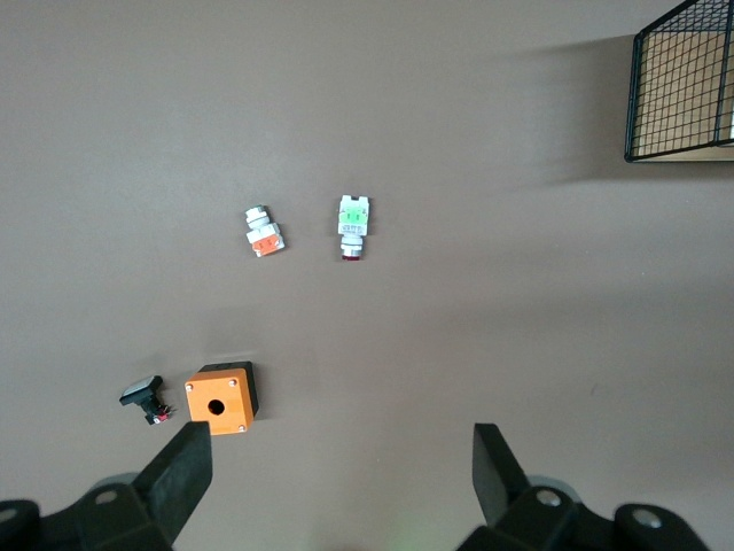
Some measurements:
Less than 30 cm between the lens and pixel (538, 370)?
No.

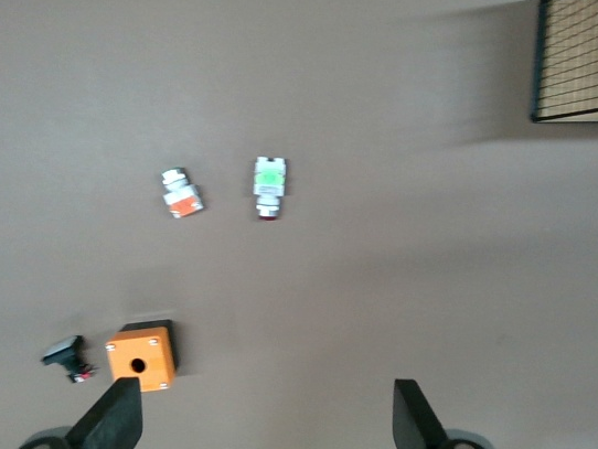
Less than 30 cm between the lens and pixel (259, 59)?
No.

